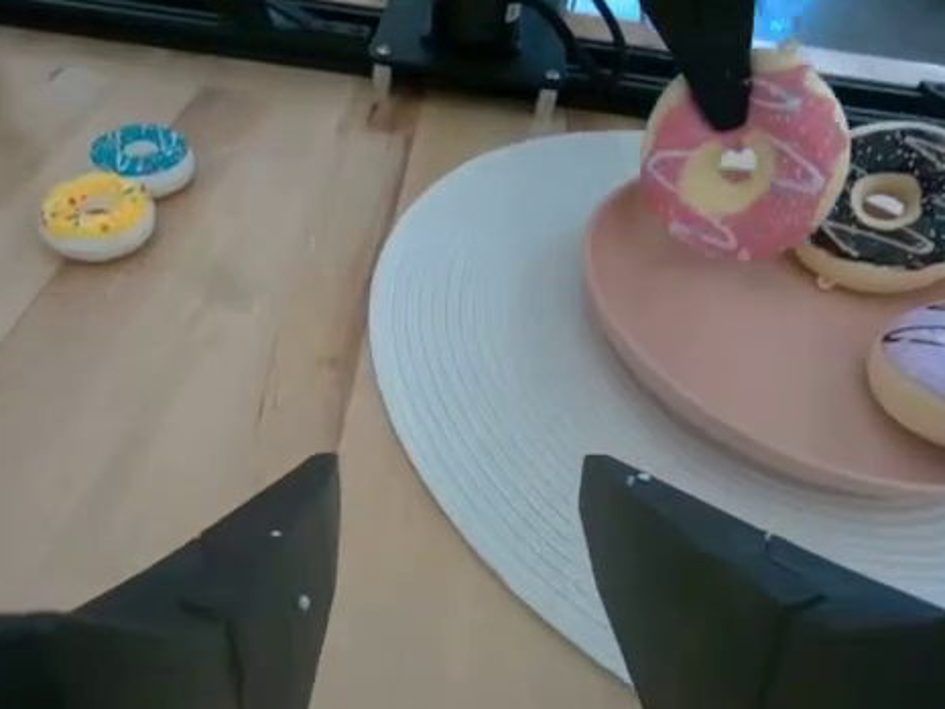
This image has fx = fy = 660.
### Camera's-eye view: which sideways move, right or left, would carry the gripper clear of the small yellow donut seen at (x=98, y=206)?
right

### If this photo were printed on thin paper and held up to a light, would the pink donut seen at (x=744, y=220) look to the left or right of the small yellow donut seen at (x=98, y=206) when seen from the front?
right

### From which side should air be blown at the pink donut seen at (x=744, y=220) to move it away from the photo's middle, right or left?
left

